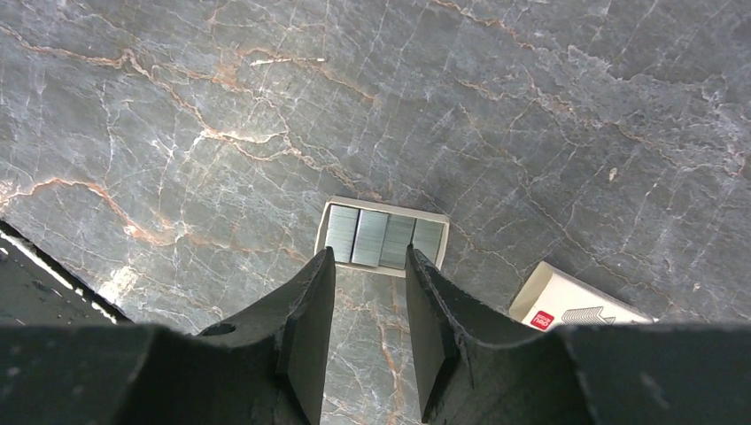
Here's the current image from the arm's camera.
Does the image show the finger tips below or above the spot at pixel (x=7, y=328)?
The finger tips appear above the spot at pixel (x=7, y=328) in the image.
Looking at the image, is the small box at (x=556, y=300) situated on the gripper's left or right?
From what I can see, right.
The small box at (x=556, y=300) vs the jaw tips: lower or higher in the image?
In the image, the small box at (x=556, y=300) appears lower than the jaw tips.
